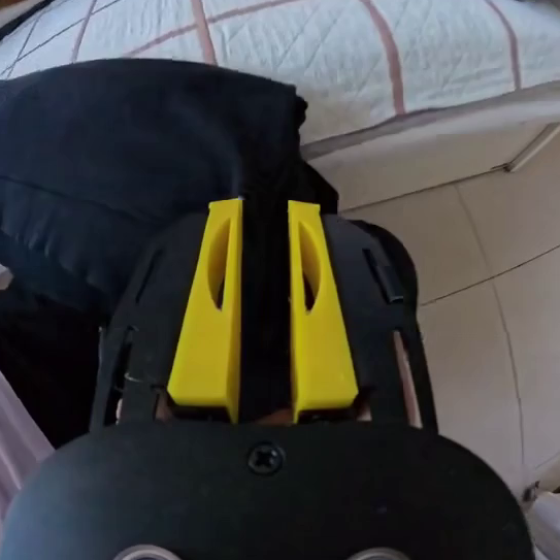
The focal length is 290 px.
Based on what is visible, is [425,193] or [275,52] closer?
[275,52]

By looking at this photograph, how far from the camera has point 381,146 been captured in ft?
0.994

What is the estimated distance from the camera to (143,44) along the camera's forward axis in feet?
0.739

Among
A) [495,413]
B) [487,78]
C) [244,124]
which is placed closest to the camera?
[244,124]

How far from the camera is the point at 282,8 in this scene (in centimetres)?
21.4

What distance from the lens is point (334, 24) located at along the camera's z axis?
0.210 metres

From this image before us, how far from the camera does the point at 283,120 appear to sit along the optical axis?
0.192m

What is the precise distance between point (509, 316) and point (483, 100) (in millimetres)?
649

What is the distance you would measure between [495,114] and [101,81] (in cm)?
46.5

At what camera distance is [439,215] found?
0.722m

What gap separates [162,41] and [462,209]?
32.26 inches

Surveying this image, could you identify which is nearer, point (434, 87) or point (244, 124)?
point (244, 124)

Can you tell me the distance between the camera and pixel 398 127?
0.279m

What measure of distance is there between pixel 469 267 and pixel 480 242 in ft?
0.272

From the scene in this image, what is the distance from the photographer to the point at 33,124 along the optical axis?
0.191 metres

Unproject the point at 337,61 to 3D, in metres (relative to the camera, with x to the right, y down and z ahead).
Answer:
(0.057, -0.205, 0.220)

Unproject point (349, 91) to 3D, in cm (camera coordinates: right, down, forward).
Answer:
(7.0, -18.3, 24.0)

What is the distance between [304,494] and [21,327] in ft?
1.016

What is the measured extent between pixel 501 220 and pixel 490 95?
609 mm

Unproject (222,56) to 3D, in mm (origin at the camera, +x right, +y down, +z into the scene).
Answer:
(-55, -210, 217)

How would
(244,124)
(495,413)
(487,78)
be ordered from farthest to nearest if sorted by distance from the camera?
(495,413), (487,78), (244,124)

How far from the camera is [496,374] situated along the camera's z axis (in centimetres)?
64.0

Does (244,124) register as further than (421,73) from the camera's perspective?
No
